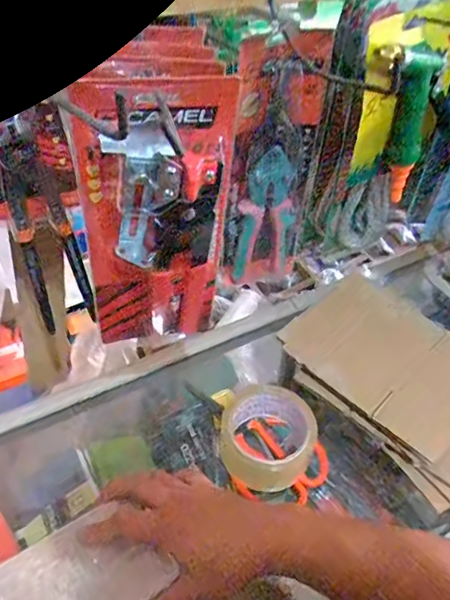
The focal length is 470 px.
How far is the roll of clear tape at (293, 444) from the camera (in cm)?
49.5
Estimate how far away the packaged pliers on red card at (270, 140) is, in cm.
51.7
